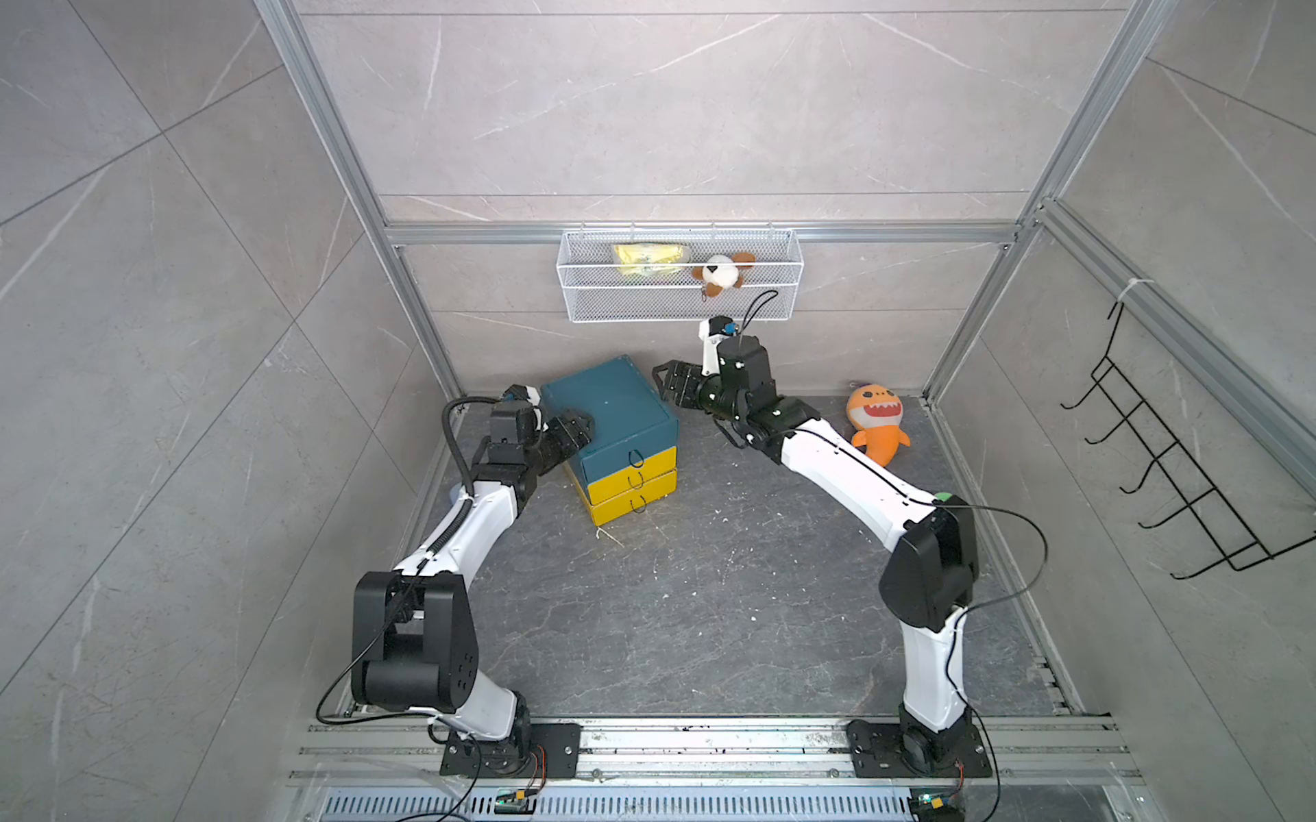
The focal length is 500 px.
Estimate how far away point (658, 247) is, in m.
0.84
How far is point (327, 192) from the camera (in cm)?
82.7
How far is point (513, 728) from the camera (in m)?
0.65
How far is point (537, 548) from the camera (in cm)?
97.4
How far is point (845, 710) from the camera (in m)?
0.79
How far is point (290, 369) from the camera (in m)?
0.74
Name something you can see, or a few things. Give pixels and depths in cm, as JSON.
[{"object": "brown white plush dog", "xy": [719, 273], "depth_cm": 87.3}, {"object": "yellow item in basket", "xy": [632, 259], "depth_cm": 85.5}]
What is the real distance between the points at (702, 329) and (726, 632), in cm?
51.9
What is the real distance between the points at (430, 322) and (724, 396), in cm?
73.4
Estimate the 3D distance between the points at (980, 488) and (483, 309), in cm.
116.5
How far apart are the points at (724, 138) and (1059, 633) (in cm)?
103.1
